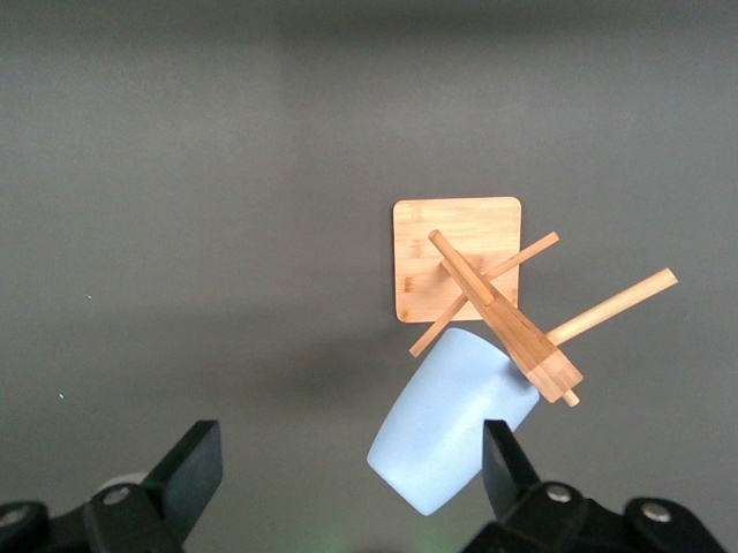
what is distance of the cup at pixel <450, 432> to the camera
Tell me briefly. Roughly 27.3 cm.
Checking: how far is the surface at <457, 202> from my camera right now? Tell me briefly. Somewhere near 56.5 cm.
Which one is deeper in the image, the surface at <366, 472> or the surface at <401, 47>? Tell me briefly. The surface at <366, 472>.
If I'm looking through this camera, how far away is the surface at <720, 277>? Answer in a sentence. That's 60.2 cm.
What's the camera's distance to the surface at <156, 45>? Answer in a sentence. The camera is 52.7 cm from the surface at <156, 45>.
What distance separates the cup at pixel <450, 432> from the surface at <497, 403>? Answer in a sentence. The distance is about 3.5 cm.
